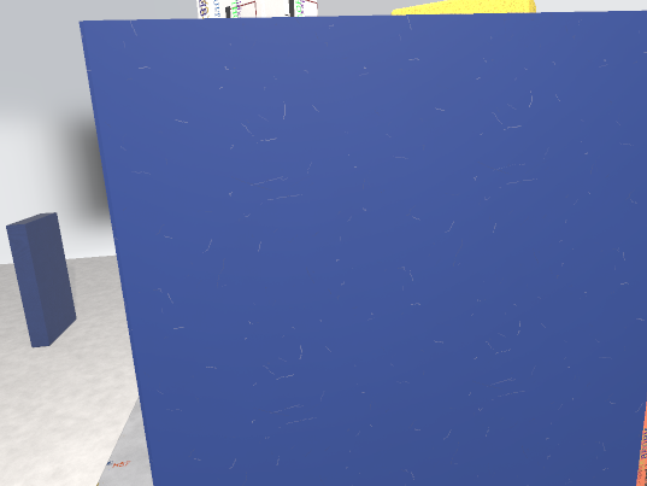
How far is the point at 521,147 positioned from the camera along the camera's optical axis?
26.5cm

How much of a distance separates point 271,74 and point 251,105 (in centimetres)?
1.9

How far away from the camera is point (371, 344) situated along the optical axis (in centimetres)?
28.1

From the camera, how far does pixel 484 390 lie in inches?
11.76

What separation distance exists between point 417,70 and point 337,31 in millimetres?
47

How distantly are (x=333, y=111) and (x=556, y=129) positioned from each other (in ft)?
0.431

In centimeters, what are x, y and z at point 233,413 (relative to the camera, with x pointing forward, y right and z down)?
(27.9, -5.5, 10.3)

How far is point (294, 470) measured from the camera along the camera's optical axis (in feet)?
0.964

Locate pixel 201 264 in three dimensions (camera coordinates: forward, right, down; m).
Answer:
(0.256, -0.068, 0.012)

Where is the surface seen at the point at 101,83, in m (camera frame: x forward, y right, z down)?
(0.229, -0.110, -0.079)

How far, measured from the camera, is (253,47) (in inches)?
9.22

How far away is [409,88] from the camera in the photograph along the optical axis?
0.817ft

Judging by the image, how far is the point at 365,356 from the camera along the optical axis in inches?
11.10

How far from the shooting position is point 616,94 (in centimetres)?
26.5

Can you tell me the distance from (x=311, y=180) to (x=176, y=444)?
0.585 ft

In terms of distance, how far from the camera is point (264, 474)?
291 mm
